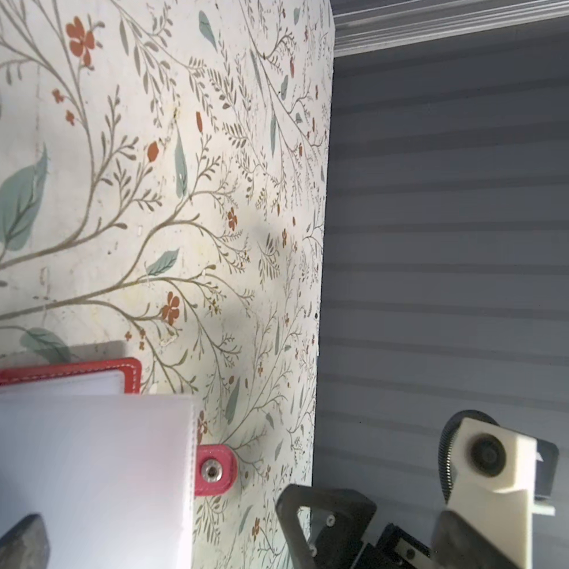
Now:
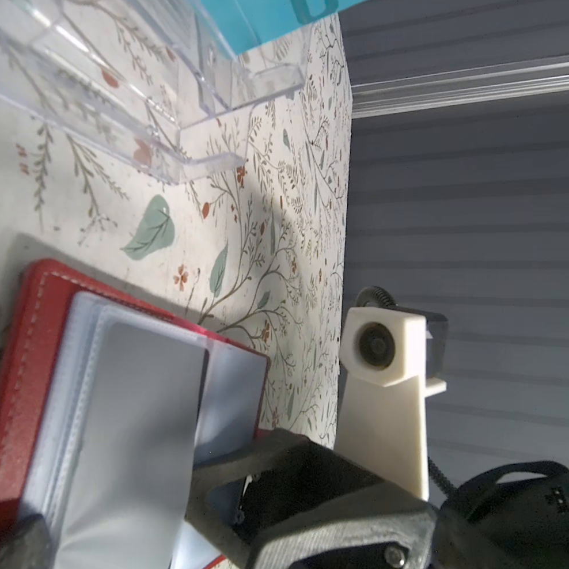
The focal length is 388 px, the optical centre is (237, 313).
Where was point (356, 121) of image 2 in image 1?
[340, 59]
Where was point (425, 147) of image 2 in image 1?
[421, 88]
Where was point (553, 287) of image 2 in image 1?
[567, 252]
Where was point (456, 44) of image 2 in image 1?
out of view
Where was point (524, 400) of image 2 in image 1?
[528, 383]
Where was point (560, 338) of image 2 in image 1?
out of view
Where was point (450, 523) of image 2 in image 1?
on the gripper
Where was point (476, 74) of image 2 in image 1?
out of view
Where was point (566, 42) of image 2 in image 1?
out of view
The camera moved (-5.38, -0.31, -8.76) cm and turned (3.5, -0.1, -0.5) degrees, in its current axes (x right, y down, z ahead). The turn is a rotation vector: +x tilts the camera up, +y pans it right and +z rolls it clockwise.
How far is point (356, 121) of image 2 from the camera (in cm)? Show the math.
Match in image 1: (340, 59)
Lens distortion: small, but non-square pixels can throw off triangulation
Estimated depth ~ 72.8 cm
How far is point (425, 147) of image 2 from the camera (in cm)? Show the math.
Match in image 1: (421, 88)
Lens distortion: small, but non-square pixels can throw off triangulation
Estimated depth ~ 68.2 cm
